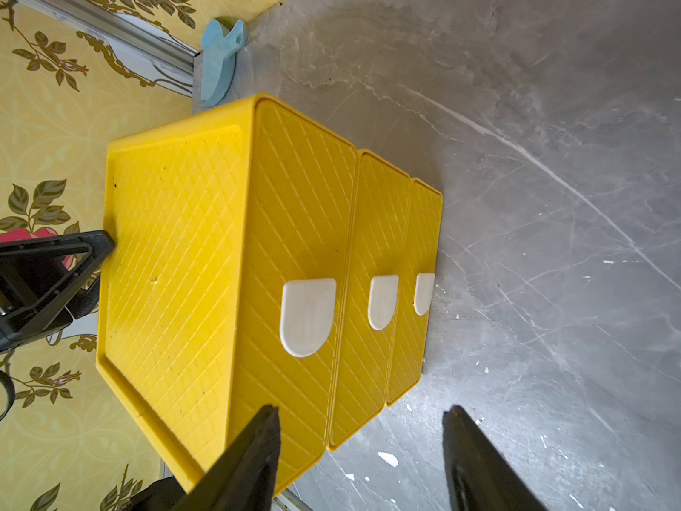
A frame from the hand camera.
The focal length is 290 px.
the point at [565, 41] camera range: 9.3 in
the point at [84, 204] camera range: 23.1 in
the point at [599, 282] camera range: 8.6 in
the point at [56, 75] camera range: 21.5 in
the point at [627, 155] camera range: 8.2 in
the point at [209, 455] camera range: 5.7 in
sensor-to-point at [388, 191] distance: 8.2 in
